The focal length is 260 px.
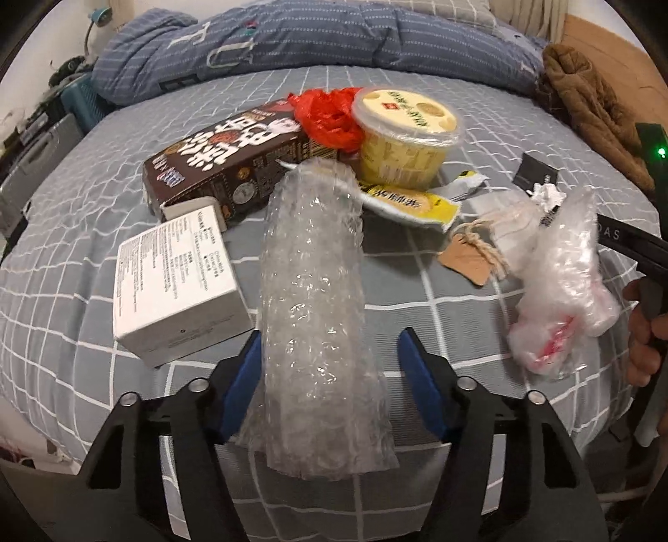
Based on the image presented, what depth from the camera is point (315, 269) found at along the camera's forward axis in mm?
114

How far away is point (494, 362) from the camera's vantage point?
0.114m

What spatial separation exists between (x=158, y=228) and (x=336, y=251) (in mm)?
112

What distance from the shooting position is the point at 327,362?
9.3 cm

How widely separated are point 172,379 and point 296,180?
0.447ft

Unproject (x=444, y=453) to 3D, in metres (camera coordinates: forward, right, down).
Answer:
(0.092, 0.054, 0.086)

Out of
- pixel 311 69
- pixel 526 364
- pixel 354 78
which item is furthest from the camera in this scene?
pixel 311 69

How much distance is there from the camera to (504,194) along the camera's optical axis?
0.195 m

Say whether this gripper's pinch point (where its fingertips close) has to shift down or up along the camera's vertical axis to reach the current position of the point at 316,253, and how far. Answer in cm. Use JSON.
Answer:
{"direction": "up", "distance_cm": 4.4}

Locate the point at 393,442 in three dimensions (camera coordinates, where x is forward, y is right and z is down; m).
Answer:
(0.098, 0.029, 0.078)

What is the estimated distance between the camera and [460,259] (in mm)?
149

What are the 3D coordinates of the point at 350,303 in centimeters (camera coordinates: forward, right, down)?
(11.1, 0.8, 1.3)

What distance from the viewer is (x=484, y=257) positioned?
0.494 ft

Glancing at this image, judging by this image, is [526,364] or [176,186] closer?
[526,364]

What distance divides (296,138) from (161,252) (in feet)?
0.401

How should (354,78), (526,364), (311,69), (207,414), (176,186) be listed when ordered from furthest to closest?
(311,69) > (354,78) > (176,186) > (526,364) > (207,414)

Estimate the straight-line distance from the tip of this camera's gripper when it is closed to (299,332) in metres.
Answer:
0.035

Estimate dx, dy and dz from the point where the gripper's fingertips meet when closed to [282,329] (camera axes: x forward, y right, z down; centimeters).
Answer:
(-2.8, -2.0, -1.2)

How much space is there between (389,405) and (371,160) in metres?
0.164

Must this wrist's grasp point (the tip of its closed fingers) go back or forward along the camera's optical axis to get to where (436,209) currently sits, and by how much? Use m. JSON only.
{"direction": "forward", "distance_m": 0.037}

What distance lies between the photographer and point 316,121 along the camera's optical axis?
6.00 inches

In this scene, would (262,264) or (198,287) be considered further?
(262,264)

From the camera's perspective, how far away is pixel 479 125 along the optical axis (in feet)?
1.011

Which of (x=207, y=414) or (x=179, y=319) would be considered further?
(x=179, y=319)

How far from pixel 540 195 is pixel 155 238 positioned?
1.117 feet

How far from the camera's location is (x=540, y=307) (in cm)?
9.1
